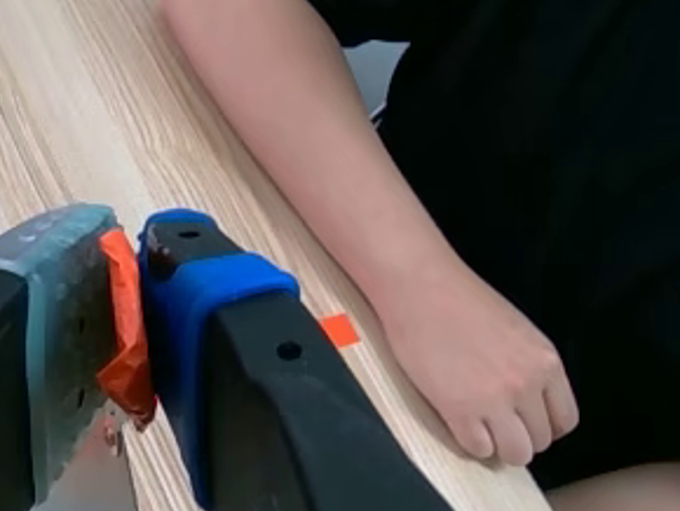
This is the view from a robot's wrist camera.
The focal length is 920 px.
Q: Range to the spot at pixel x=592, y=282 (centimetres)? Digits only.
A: 61.2
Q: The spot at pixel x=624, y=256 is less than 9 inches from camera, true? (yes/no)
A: No
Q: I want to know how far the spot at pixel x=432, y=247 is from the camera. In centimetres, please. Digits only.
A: 55.3
